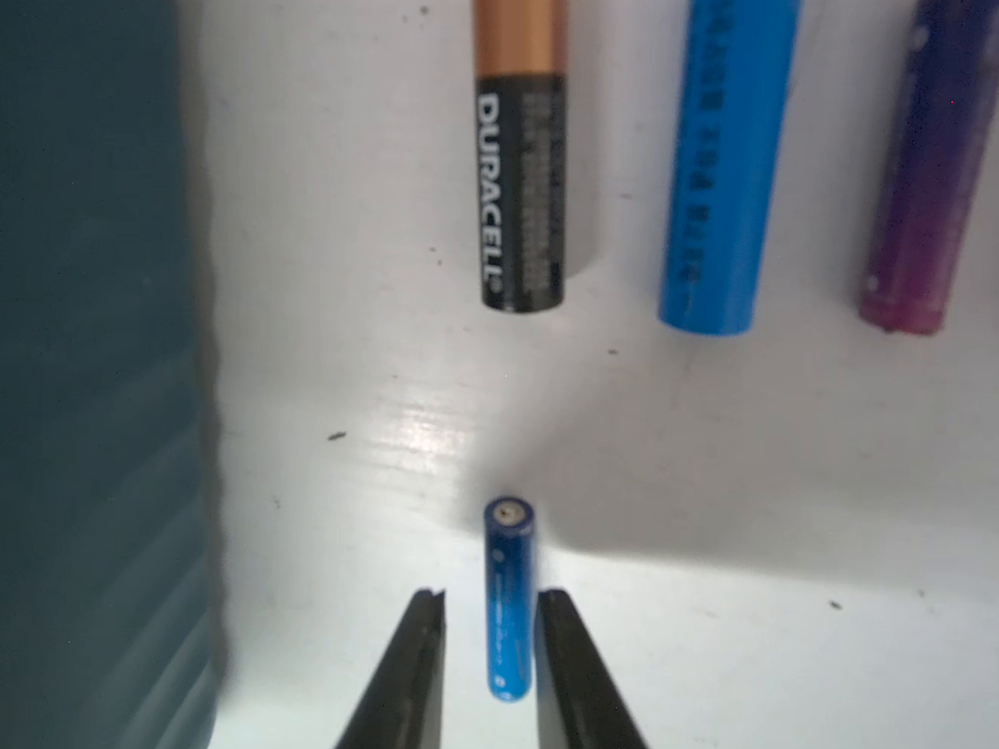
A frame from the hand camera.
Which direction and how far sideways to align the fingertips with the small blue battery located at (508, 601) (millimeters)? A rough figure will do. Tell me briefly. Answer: Roughly 5 millimetres to the right.
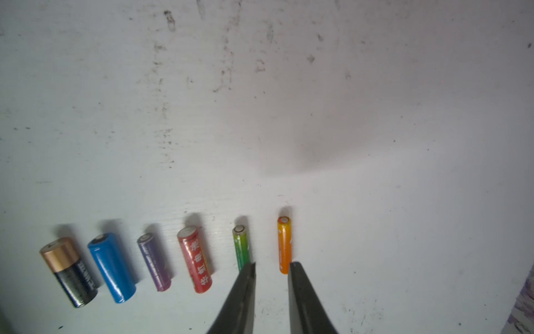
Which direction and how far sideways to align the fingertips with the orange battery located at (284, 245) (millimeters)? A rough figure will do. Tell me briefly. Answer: Roughly 12 millimetres to the right.
